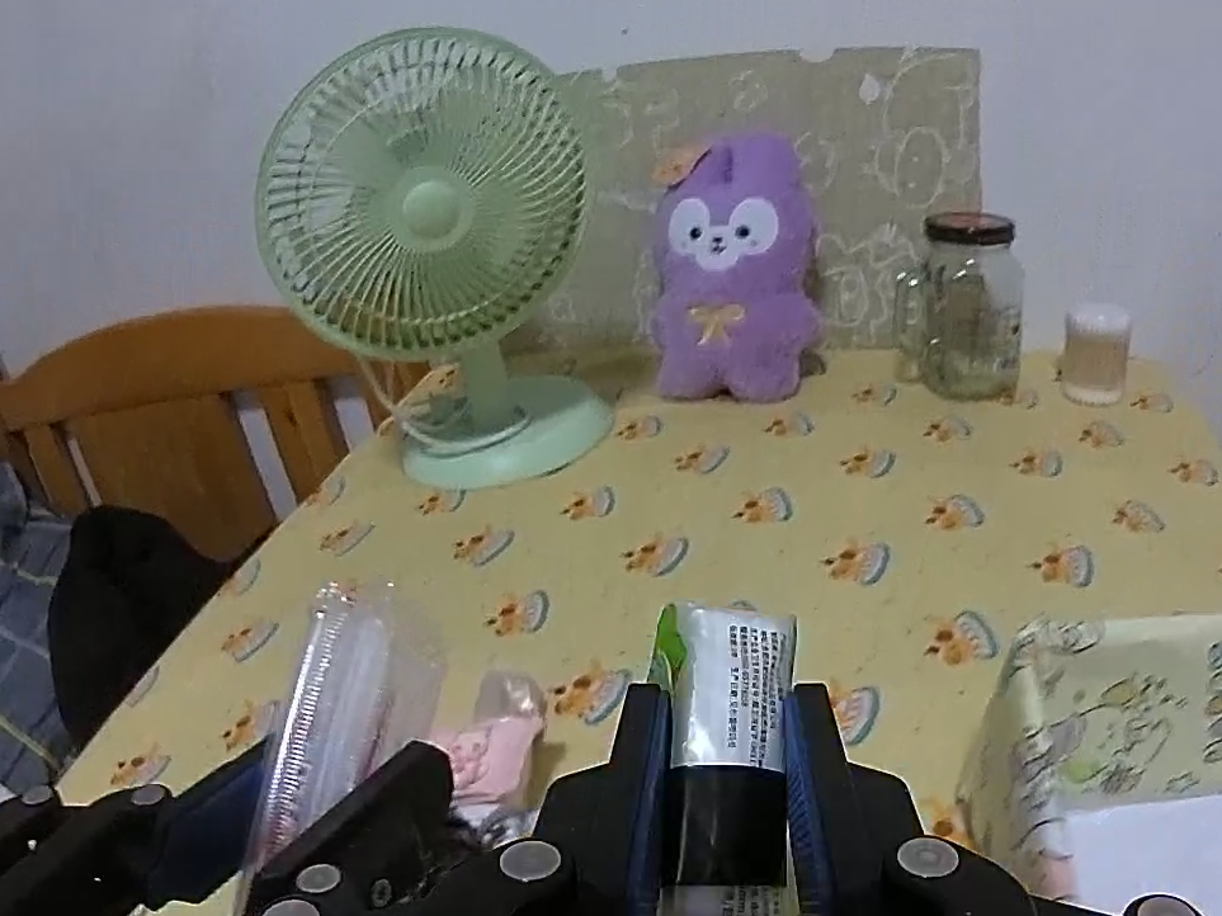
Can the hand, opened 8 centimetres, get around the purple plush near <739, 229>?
No
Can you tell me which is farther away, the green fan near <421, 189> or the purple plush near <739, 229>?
The purple plush
